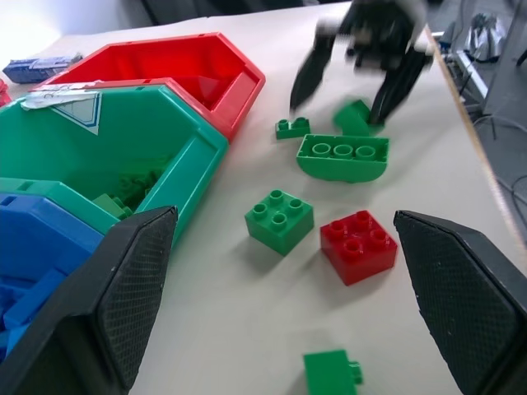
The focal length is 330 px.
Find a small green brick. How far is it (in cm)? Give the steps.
Position in the image: (332, 371)
Endpoints: (305, 372), (361, 372)
Apparent size = 361 − 305 = 56 px
Real size ≈ 2.5 cm
Distance from the camera = focal length × real size / apparent size = 330 × 2.5 / 56 = 14.7 cm
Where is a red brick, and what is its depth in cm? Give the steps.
Position in the image: (359, 246)
Endpoints: (346, 217), (371, 276)
Apparent size = √((371 − 346)² + (276 − 217)²) = 64 px
Real size ≈ 3.7 cm
Distance from the camera = focal length × real size / apparent size = 330 × 3.7 / 64 = 19.1 cm
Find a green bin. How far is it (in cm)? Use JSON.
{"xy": [198, 151], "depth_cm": 23.4}
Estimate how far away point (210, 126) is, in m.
0.250
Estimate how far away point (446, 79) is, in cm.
33.2
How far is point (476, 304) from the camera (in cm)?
6.5
